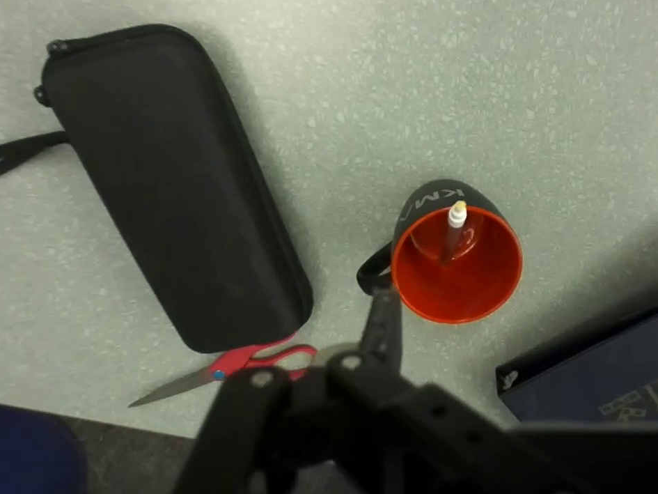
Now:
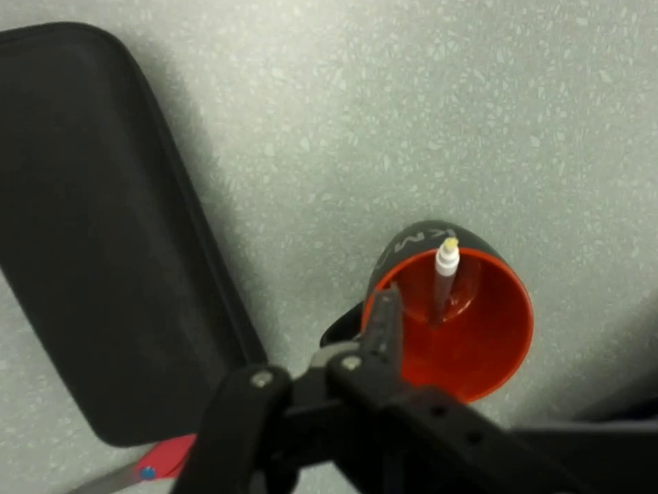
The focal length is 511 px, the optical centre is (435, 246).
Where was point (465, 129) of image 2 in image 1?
[472, 105]
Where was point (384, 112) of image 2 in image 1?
[405, 90]
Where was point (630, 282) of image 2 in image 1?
[606, 229]
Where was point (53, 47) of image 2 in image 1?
[150, 50]
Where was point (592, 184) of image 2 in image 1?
[577, 150]
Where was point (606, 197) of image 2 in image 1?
[588, 160]
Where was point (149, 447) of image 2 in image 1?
[219, 355]
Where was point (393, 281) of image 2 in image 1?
[412, 229]
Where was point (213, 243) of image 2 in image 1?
[271, 199]
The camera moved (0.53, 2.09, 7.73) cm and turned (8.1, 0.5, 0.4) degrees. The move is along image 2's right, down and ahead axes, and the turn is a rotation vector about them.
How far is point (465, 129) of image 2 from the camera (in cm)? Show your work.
Match in image 1: (472, 105)
Lens distortion: small
With the camera's turn undone = (472, 105) rotated by (-8.1, -0.5, -0.4) degrees = (466, 180)
Parallax in y = 180 - 129 = 51 px
Pixels from centre = 180 - 246 = -66 px
Depth = (focal length · move down - pixels from centre · move ahead) / parallax = (511 · 2.09 - (-66) · 7.73) / 51 = (1067.99 - (-510.18)) / 51 = 1578.17 / 51 = 30.9 cm
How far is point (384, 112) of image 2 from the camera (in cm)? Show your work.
Match in image 1: (405, 90)
Lens distortion: small
With the camera's turn undone = (405, 90) rotated by (-8.1, -0.5, -0.4) degrees = (401, 166)
Parallax in y = 166 - 112 = 54 px
Pixels from centre = 166 - 246 = -80 px
Depth = (focal length · move down - pixels from centre · move ahead) / parallax = (511 · 2.09 - (-80) · 7.73) / 54 = (1067.99 - (-618.4)) / 54 = 1686.39 / 54 = 31.2 cm
